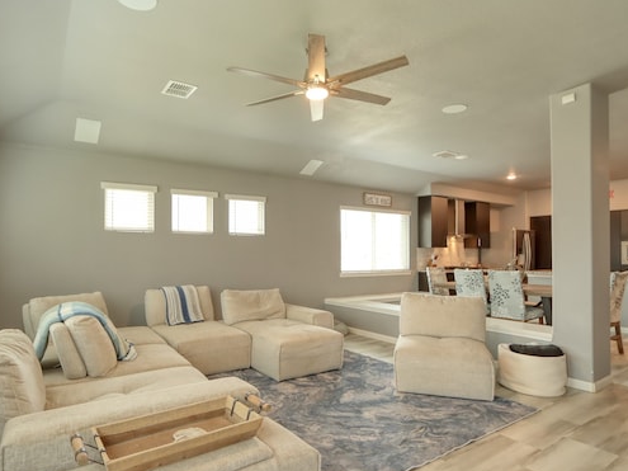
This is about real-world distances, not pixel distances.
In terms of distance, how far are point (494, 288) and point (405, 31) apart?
340 centimetres

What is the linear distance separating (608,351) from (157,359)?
4197 millimetres

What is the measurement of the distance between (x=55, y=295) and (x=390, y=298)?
514 centimetres

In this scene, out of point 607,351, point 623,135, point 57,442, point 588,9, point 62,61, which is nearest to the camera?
point 57,442

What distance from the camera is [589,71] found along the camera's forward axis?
3.38 m

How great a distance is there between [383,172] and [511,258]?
184 inches

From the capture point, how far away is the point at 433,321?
3.96 meters

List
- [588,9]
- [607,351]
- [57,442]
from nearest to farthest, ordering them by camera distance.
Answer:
1. [57,442]
2. [588,9]
3. [607,351]

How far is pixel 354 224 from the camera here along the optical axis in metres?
7.46

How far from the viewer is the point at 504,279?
4782 mm

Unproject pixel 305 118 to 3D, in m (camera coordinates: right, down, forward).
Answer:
(-0.10, -1.31, 4.47)

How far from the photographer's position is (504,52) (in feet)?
9.97

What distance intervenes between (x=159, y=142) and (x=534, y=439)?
475 centimetres

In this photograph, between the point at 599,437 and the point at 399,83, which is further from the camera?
the point at 399,83

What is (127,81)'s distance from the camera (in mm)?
3421

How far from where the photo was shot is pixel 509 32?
109 inches

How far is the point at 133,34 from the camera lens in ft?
8.83

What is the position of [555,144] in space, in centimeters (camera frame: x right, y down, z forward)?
(234, -88, 390)

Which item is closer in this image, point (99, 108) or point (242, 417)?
point (242, 417)

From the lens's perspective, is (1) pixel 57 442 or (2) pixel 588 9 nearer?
(1) pixel 57 442

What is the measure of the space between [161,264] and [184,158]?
1450 millimetres

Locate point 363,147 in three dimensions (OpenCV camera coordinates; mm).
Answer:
(708, -1252, 5718)

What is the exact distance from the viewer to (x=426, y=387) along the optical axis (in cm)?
353
